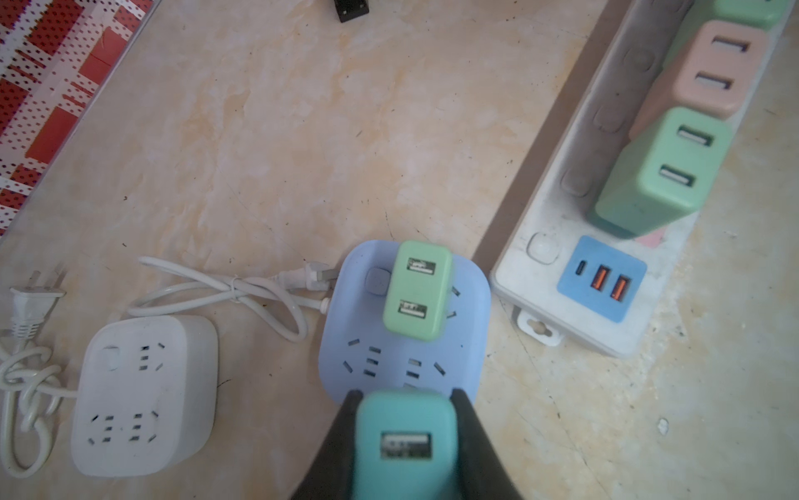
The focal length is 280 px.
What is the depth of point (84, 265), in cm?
27.8
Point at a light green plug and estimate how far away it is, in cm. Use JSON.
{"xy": [417, 294], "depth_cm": 12.4}
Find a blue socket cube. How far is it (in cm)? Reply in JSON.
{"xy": [469, 346], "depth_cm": 15.7}
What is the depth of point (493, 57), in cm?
22.7
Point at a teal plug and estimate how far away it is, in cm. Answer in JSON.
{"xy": [406, 446], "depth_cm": 6.9}
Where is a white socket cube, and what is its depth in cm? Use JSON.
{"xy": [142, 390], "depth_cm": 19.7}
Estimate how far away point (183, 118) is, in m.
0.291
